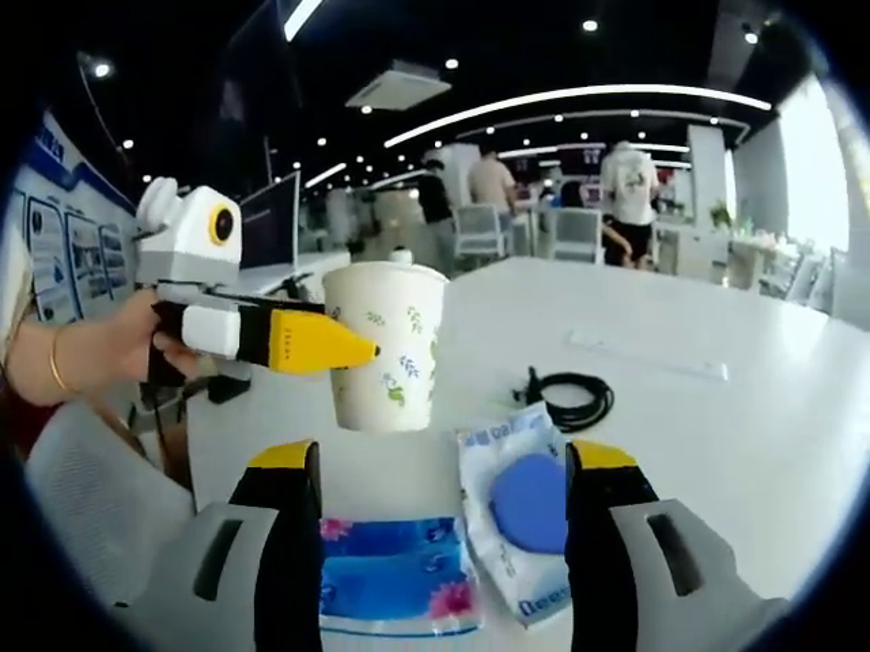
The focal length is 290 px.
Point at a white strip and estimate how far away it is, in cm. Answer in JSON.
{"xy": [422, 129], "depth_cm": 416.0}
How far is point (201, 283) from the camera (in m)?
0.132
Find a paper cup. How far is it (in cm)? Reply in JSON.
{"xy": [388, 302], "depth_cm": 13.2}
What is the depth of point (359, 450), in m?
0.286
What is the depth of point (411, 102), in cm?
288.3
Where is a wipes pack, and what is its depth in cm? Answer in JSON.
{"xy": [511, 461], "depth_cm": 24.4}
